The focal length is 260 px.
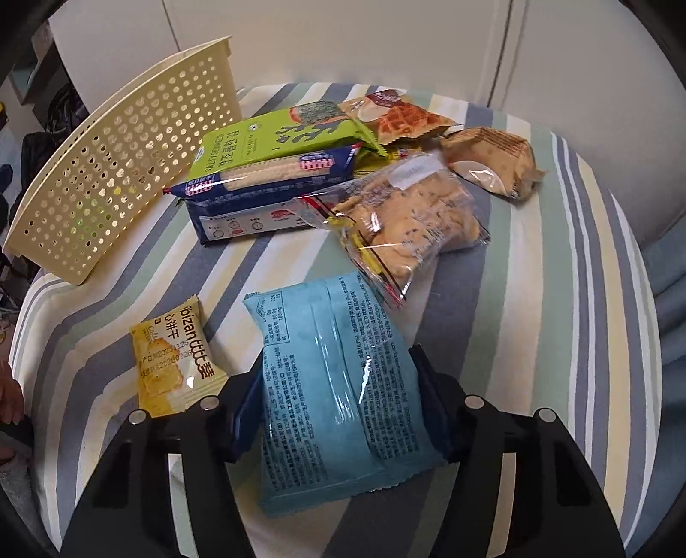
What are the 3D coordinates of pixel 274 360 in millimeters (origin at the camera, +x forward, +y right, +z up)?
(101, -27, -30)

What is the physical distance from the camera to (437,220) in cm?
12.2

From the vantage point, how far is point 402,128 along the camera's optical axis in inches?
6.96

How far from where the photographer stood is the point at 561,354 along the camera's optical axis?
12.0 cm

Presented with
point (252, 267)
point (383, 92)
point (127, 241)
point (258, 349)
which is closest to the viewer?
point (258, 349)

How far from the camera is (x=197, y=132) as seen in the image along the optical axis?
0.644 feet

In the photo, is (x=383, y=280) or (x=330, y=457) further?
(x=383, y=280)

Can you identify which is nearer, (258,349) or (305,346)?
(305,346)

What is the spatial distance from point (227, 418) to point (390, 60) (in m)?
0.350

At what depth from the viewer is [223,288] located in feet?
0.514

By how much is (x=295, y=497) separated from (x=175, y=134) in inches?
10.91

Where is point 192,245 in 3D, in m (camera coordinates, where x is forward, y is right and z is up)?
(0.175, -0.112, 0.029)

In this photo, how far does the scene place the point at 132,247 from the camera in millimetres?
182

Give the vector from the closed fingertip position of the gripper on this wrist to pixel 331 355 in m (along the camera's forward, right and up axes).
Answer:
(-0.029, -0.005, 0.009)

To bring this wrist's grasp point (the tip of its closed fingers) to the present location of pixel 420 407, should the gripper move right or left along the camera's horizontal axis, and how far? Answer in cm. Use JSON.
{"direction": "right", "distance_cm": 2.9}

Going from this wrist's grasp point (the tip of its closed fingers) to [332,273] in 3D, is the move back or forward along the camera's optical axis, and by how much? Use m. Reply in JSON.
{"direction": "forward", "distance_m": 0.027}

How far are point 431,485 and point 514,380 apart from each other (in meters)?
0.073

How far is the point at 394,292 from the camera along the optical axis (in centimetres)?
11.8

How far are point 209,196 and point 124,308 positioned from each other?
11.5cm

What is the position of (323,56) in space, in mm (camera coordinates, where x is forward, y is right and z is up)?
(236, -22, 280)

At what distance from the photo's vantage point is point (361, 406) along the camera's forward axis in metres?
0.090

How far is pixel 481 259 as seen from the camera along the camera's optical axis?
0.500 feet

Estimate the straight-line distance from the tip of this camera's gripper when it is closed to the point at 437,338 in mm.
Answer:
51

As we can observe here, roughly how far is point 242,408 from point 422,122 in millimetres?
225

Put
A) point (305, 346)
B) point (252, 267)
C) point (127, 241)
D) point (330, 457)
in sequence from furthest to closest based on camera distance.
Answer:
1. point (127, 241)
2. point (252, 267)
3. point (305, 346)
4. point (330, 457)

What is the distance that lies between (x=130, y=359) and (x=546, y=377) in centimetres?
25.0

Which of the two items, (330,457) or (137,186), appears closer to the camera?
(330,457)
